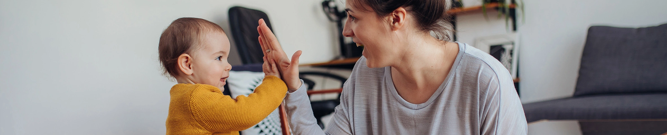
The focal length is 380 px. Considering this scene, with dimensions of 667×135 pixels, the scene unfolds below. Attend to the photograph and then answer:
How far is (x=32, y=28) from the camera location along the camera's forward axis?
3.72 ft

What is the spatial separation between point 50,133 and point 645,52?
9.21 feet

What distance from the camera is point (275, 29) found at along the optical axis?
8.38 ft

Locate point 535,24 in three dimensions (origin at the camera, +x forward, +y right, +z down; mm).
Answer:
(2846, 1510, -325)

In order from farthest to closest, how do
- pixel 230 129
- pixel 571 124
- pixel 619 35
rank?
pixel 619 35 > pixel 571 124 > pixel 230 129

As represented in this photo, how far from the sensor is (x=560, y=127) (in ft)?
4.37

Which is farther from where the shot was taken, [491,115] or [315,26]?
[315,26]

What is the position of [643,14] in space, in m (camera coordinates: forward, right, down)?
(2.44, 2.00, -0.34)

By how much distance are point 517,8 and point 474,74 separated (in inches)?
91.2

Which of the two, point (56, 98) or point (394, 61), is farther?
point (56, 98)

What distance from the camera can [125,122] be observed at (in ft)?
4.59

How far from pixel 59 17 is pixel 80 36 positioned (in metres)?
0.08

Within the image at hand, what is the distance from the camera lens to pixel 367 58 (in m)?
0.97

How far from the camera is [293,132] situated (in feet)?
3.34

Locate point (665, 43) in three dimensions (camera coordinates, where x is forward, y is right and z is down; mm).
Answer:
(2101, 1846, -134)

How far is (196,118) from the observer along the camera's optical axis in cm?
83

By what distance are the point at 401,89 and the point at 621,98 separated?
1.51 m

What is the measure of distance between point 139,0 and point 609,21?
2796 mm

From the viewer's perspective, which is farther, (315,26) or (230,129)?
(315,26)

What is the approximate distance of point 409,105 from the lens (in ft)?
3.26

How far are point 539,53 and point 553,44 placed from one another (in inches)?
4.8

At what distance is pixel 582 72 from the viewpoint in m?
2.39

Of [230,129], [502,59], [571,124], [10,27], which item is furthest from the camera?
[502,59]
